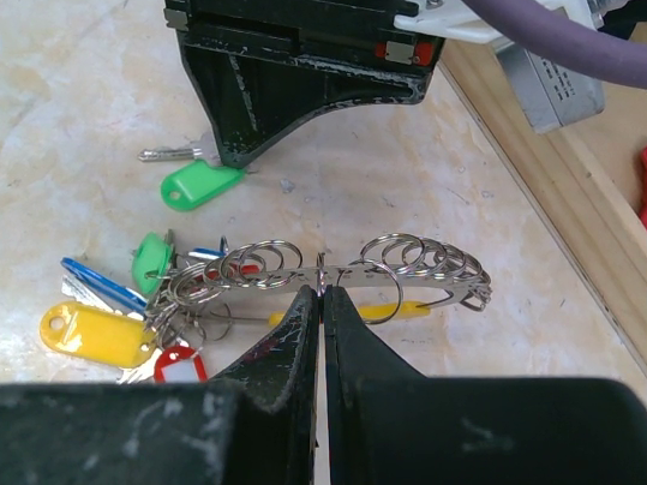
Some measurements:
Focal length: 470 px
Would point (634,154) be more than 20 cm from the camera in this shot? Answer: yes
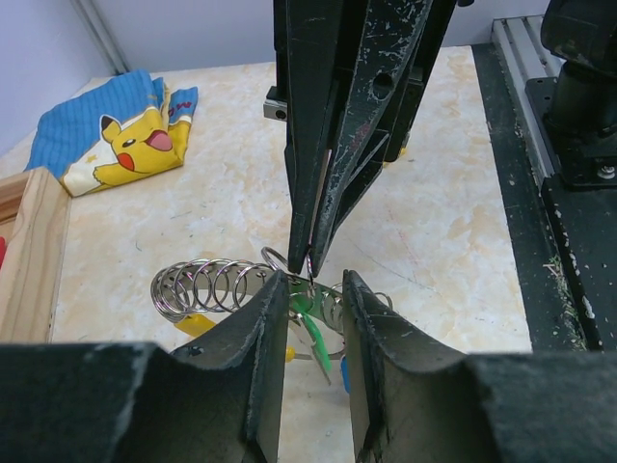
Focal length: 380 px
Would point (346,136) be more than 30 cm from the camera in this shot? Answer: no
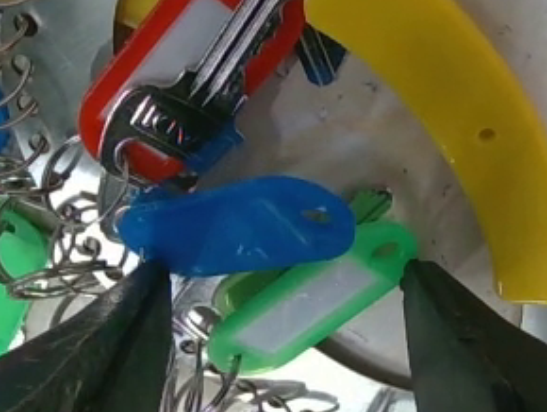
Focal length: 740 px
Would point (483,369) be more than 20 cm from the camera in this shot? Answer: no
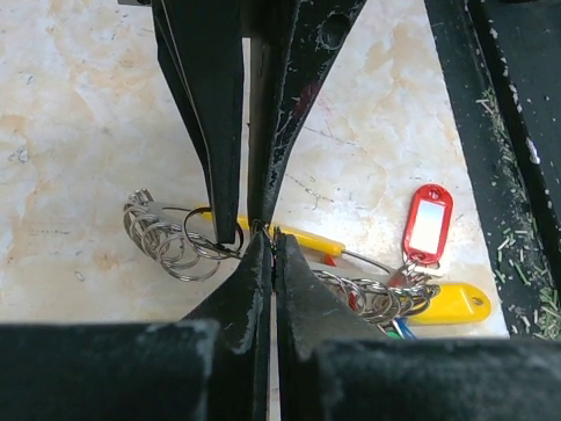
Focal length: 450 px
Would point (392,88) be more than 20 cm from the camera in this shot? Answer: yes
